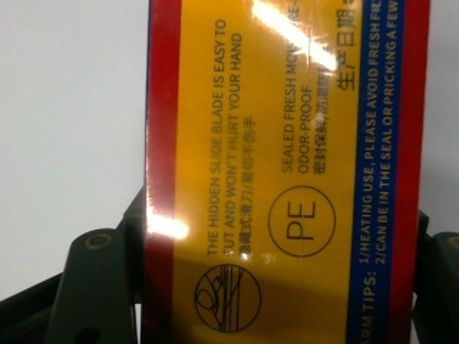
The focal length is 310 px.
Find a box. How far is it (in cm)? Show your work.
Position in the image: (284, 172)
Edge pixels: (146, 168), (420, 175)
Apparent size = √((420 - 146)² + (175 - 168)²) = 274 px
True size ≈ 5.8 cm
Distance = focal length · true size / apparent size = 310 · 5.8 / 274 = 6.6 cm
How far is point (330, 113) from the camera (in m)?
0.07
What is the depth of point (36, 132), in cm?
21.0
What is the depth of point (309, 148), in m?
0.07
